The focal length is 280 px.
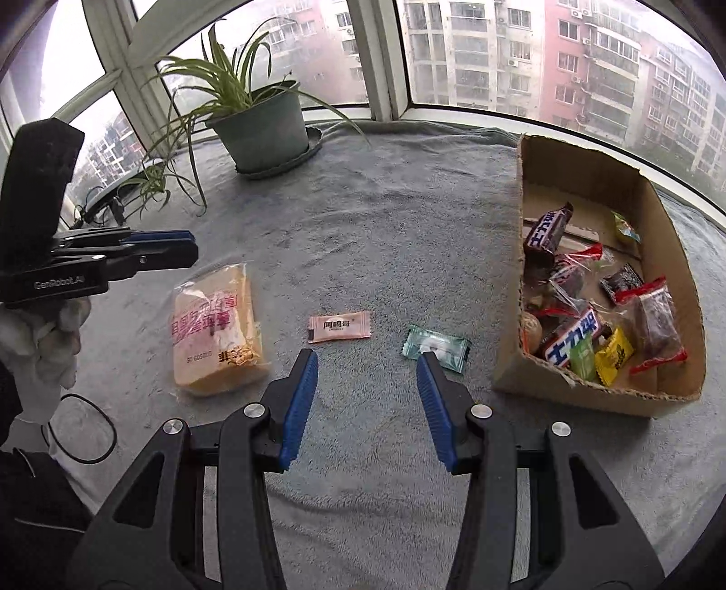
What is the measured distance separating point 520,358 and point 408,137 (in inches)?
14.41

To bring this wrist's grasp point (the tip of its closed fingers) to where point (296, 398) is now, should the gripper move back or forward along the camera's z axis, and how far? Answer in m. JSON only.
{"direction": "back", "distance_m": 0.044}

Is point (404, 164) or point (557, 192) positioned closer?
point (557, 192)

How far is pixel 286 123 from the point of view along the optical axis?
1.089 feet

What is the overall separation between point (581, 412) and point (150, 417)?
365mm

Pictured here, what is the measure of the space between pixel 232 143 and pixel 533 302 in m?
0.408

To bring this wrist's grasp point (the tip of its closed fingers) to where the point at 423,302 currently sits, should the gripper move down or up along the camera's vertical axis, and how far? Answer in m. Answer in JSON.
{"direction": "up", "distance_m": 0.025}

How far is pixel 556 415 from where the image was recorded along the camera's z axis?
14.3 cm

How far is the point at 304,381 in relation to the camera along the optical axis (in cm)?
9.5

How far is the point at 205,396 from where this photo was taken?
19.7cm

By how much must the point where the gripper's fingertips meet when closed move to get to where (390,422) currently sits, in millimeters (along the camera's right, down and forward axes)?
(16, 52, 38)

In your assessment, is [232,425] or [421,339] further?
[421,339]

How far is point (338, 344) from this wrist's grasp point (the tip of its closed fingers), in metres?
0.082

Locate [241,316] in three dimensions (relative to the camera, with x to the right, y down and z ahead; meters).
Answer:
(-0.096, 0.023, 0.204)

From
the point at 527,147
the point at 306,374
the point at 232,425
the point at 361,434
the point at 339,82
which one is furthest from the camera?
the point at 339,82

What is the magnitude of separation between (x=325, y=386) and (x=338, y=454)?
1.97 inches

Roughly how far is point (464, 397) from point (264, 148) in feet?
1.271

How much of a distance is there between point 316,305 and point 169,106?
84.5 centimetres

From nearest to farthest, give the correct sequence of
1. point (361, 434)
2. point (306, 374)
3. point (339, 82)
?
point (306, 374) → point (361, 434) → point (339, 82)

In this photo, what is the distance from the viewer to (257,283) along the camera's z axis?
0.259 m

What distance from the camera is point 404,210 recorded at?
0.917ft

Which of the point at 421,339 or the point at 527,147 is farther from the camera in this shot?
the point at 527,147

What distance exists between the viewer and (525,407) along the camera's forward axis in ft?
0.501

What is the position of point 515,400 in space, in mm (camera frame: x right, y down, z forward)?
(101, 76, 158)

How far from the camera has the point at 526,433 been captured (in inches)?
2.63

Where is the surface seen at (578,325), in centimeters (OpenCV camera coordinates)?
(14.5, 2.6, 14.7)

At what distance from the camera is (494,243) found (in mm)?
235
